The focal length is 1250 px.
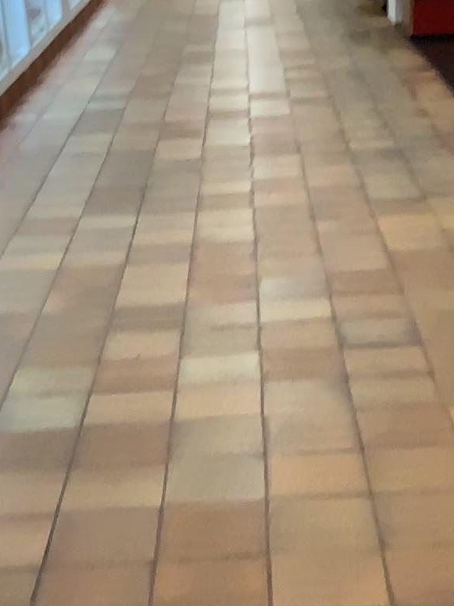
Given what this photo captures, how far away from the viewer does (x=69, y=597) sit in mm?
2620

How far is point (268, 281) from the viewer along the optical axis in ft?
14.4

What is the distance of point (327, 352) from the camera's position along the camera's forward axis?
380 cm

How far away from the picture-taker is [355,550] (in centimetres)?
271

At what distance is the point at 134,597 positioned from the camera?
8.52 ft

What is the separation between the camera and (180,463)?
319 centimetres

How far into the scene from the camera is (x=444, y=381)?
140 inches
